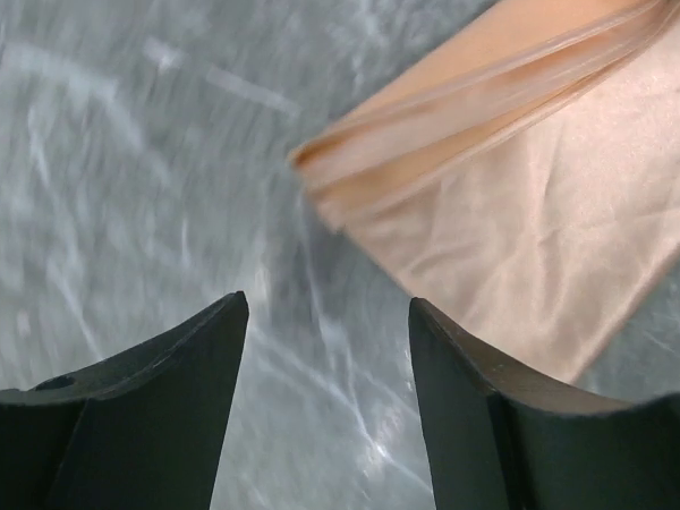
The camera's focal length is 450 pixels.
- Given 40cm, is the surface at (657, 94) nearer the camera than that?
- yes
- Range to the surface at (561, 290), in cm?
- 26.9cm
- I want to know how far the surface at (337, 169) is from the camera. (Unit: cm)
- 24.3cm
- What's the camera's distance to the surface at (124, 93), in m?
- 0.260m
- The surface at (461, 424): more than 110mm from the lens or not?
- no
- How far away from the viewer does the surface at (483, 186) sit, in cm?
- 26.4cm
